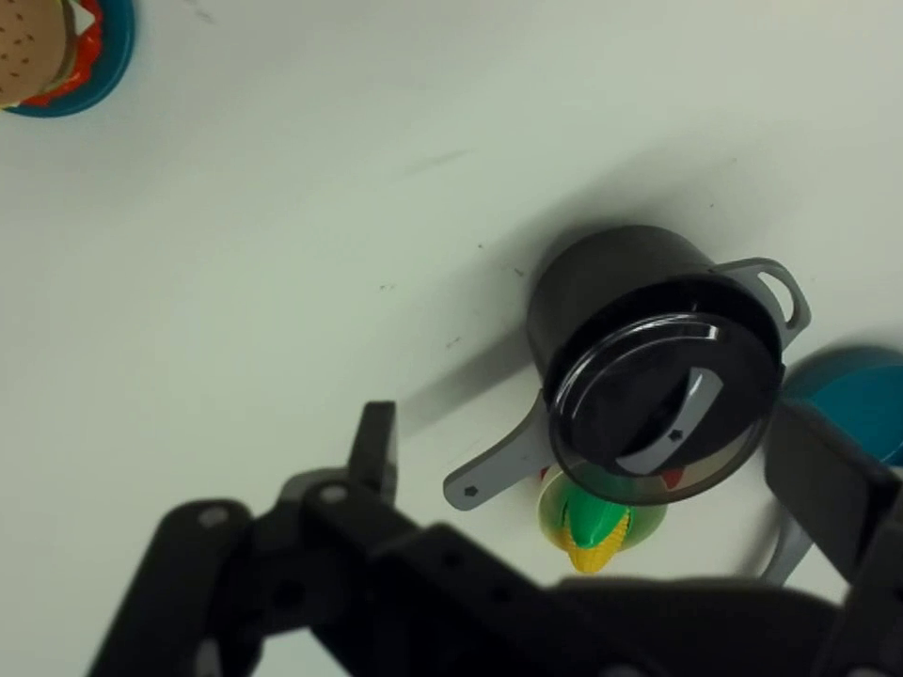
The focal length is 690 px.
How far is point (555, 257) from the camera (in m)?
0.390
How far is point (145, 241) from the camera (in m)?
0.368
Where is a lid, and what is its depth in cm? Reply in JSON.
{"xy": [664, 396], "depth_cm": 32.1}
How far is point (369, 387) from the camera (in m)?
0.421
